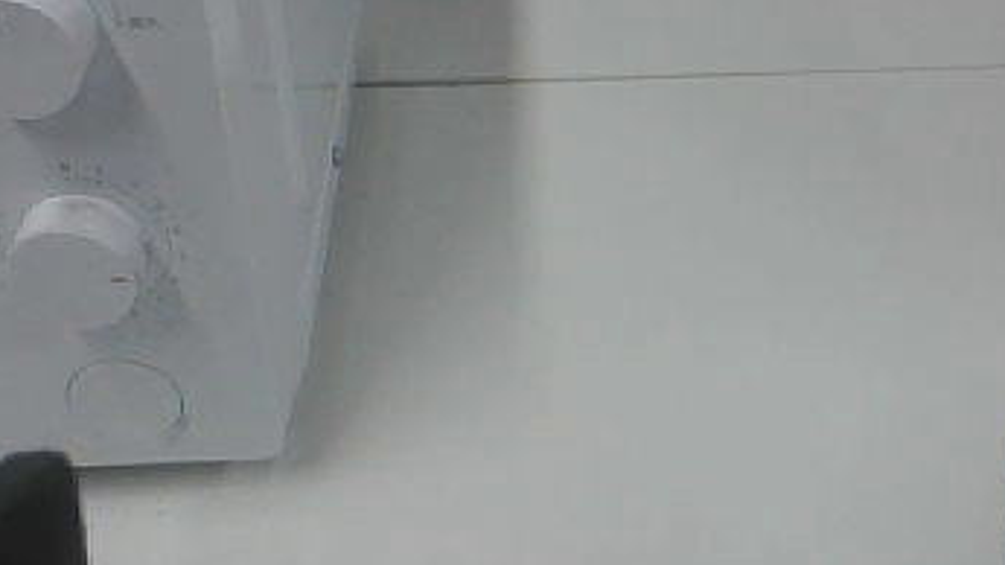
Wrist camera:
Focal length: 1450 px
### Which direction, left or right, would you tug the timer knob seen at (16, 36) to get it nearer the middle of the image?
Right

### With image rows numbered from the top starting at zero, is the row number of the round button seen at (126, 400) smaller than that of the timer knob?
No

